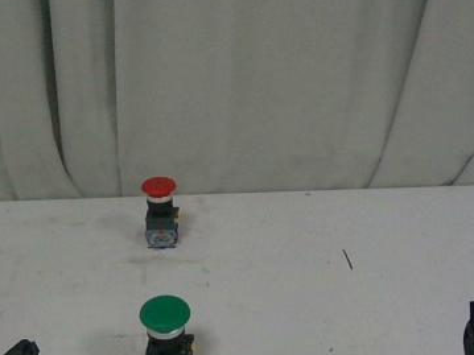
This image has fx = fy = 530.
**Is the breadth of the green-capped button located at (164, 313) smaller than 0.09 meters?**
yep

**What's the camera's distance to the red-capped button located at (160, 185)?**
From the viewpoint of this photo, the red-capped button located at (160, 185) is 0.581 meters away.

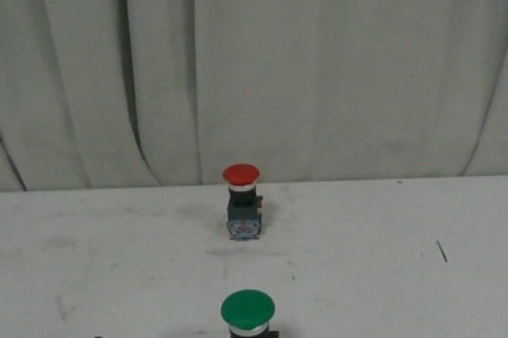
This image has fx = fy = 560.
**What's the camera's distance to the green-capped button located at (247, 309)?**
From the viewpoint of this photo, the green-capped button located at (247, 309) is 0.392 meters away.

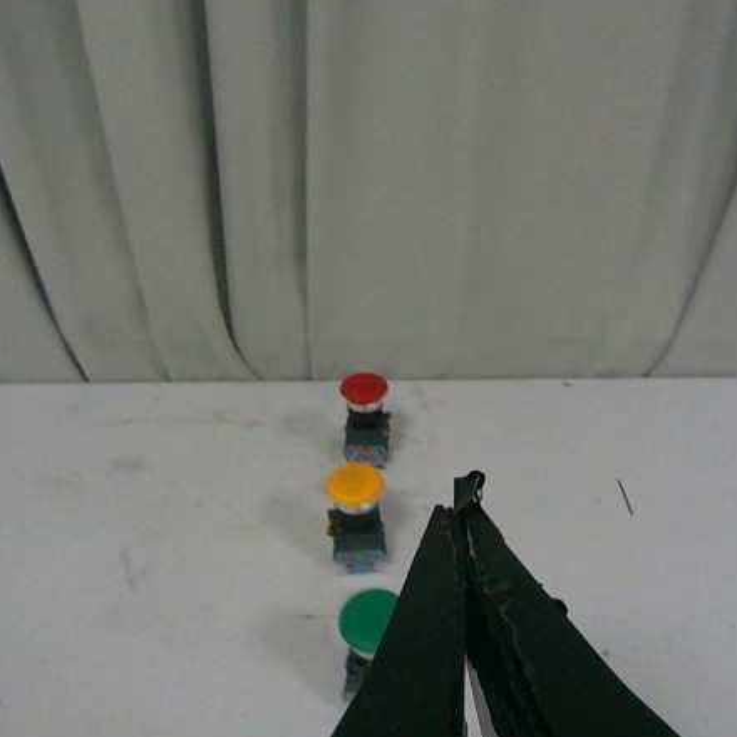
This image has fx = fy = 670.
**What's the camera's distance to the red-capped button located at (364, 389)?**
From the viewpoint of this photo, the red-capped button located at (364, 389) is 0.527 meters away.

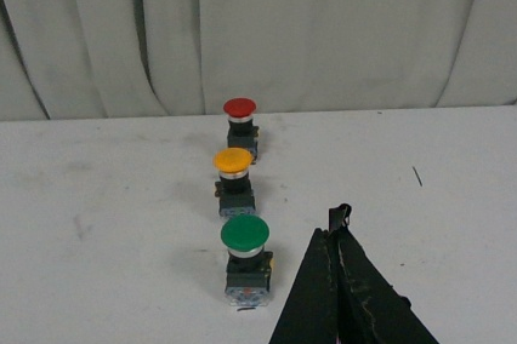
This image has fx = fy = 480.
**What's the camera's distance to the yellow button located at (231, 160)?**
From the viewpoint of this photo, the yellow button located at (231, 160) is 0.465 meters away.

